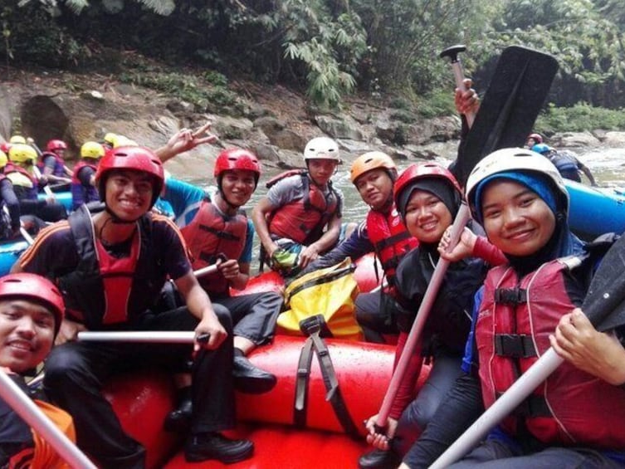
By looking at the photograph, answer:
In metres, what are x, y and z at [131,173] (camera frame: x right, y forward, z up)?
(-0.81, 2.28, 0.27)

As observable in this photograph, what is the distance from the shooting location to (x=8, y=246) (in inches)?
240

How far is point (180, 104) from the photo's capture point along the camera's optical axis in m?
13.7

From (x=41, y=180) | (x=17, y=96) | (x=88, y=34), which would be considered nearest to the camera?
(x=41, y=180)

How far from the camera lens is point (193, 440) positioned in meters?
2.37

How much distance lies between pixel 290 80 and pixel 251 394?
53.5 feet

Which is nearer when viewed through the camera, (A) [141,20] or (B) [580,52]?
(A) [141,20]

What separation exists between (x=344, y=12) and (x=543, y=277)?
59.9ft

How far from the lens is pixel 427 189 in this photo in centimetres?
232

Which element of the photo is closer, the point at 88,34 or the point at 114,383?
the point at 114,383

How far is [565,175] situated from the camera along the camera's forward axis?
740 centimetres

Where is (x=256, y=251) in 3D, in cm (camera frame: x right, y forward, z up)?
(-80, 727, -24)

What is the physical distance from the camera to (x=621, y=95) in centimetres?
2915

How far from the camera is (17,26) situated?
41.4 ft

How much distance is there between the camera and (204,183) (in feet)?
37.9

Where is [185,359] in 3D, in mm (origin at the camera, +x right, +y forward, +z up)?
(-661, 2662, -648)

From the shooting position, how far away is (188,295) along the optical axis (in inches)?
98.3

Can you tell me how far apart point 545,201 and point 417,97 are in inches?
806

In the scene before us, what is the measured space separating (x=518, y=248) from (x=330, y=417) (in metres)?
1.37

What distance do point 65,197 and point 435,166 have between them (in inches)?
276

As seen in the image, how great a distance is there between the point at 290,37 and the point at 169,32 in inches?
144

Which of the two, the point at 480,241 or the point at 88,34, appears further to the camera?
the point at 88,34

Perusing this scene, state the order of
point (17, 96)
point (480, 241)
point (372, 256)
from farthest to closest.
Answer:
point (17, 96) > point (372, 256) > point (480, 241)
